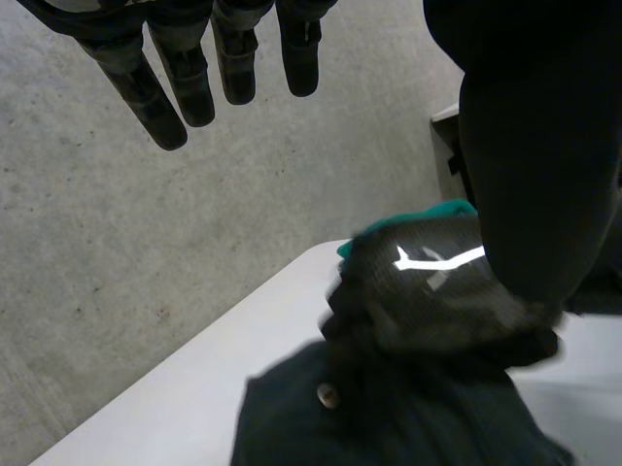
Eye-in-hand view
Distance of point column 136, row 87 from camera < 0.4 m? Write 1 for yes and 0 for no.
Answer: 1
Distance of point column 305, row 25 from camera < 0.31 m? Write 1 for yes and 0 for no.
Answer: 1
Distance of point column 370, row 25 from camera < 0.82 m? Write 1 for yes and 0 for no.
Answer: 0
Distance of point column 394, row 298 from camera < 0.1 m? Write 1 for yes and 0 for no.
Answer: 0
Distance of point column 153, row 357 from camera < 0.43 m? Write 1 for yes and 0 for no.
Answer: 0
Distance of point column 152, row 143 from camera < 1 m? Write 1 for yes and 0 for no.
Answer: 1
